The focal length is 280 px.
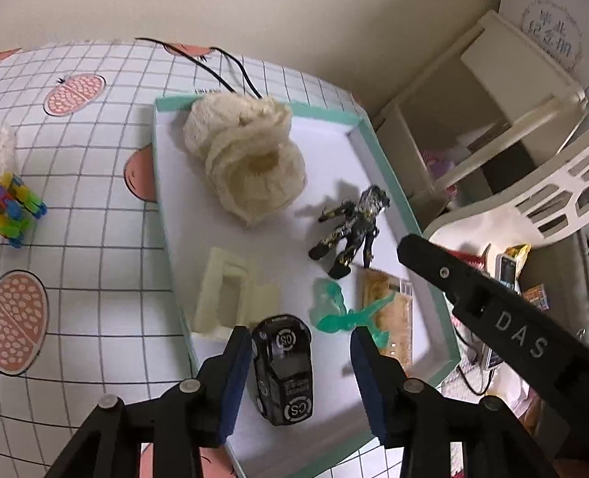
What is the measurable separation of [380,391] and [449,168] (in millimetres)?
468

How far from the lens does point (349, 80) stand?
41.7 cm

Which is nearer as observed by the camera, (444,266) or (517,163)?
(444,266)

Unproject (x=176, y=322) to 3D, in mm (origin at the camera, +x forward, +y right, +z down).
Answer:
(158, -74, 51)

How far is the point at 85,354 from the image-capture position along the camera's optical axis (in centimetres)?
12.1

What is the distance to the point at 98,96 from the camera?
0.627 ft

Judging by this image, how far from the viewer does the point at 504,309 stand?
6.2 centimetres

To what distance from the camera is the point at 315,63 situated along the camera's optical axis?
1.248 ft

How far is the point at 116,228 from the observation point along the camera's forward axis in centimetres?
16.2

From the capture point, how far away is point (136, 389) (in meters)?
0.128

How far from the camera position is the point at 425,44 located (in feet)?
1.120

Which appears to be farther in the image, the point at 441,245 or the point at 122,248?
the point at 441,245

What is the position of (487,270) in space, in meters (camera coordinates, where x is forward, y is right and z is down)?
(0.375, 0.315, 0.044)

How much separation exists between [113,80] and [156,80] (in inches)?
1.89

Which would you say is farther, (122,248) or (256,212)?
(256,212)

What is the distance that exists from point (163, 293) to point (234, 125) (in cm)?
12.7

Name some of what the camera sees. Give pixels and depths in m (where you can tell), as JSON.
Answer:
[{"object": "black cable", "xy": [209, 70]}, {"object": "black toy car", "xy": [284, 375], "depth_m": 0.134}, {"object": "multicoloured block toy", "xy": [12, 210]}, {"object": "green translucent toy", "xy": [338, 317], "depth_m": 0.192}, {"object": "snack packet", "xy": [391, 314], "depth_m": 0.205}]

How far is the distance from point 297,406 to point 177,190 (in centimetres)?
16.6
